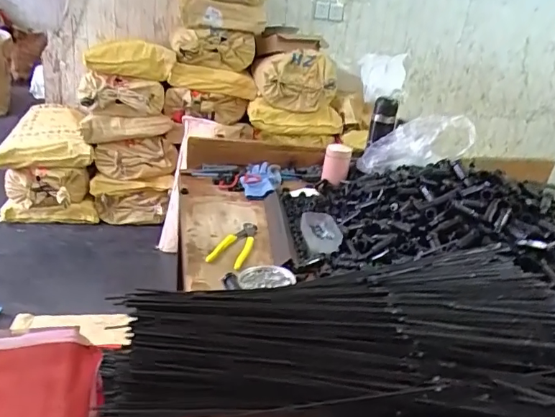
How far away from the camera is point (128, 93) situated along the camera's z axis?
2.12 meters

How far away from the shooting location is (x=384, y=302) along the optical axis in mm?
559

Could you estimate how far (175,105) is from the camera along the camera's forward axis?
7.262ft

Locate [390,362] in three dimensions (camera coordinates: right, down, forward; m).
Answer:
(0.123, 0.167, 0.509)

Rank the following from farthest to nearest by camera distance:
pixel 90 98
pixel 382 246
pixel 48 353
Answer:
pixel 90 98 → pixel 48 353 → pixel 382 246

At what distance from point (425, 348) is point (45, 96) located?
2.63 metres

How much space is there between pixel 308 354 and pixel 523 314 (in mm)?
264

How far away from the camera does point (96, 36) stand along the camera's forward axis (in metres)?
2.41

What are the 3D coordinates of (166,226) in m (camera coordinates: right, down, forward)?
(-0.527, 0.083, 2.224)

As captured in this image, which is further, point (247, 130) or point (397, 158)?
point (247, 130)

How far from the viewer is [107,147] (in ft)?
7.34

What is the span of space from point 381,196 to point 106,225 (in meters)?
1.69

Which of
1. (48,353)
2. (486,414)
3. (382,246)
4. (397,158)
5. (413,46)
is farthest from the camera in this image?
(413,46)

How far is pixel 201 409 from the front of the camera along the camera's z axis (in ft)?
1.60

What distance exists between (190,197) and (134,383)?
0.62m

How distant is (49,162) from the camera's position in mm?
2158

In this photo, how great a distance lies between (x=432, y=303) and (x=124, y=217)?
2007 millimetres

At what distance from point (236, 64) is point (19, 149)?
42.20 inches

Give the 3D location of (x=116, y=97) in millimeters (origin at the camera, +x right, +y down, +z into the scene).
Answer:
(-729, -504, 2129)

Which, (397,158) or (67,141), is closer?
(397,158)

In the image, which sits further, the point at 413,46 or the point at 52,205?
the point at 413,46

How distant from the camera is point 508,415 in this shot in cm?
47.5

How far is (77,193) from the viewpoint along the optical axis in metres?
2.23
